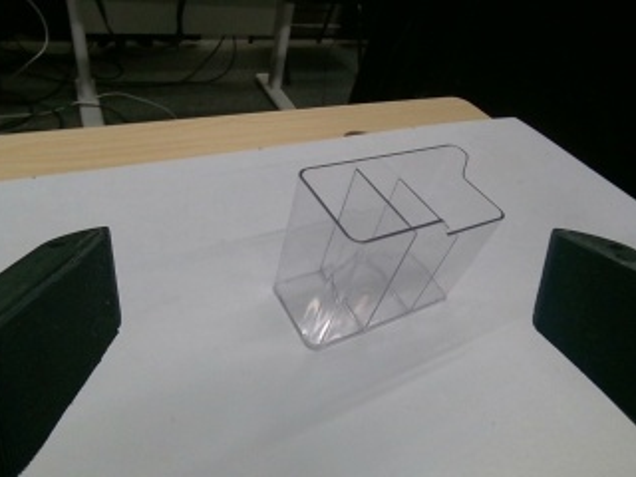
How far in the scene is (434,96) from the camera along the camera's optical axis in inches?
53.87

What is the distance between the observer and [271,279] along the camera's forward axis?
1.035 ft

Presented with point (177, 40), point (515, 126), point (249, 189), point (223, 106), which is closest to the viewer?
point (249, 189)

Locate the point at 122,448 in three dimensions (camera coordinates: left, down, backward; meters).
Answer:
(0.100, 0.107, -0.214)

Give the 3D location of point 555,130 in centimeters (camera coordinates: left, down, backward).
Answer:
(-60.5, -27.7, -112.4)

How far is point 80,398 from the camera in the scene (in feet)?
0.74

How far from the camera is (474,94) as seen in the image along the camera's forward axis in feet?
4.14

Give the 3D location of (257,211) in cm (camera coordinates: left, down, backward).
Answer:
(5.1, -2.3, -36.2)

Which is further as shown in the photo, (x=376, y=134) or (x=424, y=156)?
(x=376, y=134)

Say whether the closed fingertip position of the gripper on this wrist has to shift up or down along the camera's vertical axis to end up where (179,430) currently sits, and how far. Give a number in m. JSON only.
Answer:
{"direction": "down", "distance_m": 0.095}

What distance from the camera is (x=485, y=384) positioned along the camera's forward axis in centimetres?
29.0

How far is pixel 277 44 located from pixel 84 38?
27.19 inches

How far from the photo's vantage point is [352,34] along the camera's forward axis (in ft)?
7.72

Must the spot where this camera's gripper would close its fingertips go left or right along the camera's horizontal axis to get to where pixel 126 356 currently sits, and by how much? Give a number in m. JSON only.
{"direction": "left", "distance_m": 0.117}

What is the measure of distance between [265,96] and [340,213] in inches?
65.09

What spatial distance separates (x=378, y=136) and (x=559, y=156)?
0.25m

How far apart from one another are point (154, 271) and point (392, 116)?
1.299ft

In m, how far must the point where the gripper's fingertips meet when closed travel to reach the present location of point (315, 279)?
0.14

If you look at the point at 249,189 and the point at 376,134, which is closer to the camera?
the point at 249,189

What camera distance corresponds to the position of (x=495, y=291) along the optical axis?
357 mm

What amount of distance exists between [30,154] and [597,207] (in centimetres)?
58.0

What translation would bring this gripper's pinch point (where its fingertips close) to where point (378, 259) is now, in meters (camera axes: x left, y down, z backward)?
(-0.027, 0.004, -0.116)

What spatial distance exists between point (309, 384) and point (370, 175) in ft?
0.44

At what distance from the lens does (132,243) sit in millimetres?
309

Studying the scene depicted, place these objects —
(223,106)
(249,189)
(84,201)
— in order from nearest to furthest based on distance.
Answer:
(84,201)
(249,189)
(223,106)

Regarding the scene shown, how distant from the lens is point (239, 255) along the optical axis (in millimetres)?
325

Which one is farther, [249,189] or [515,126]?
[515,126]
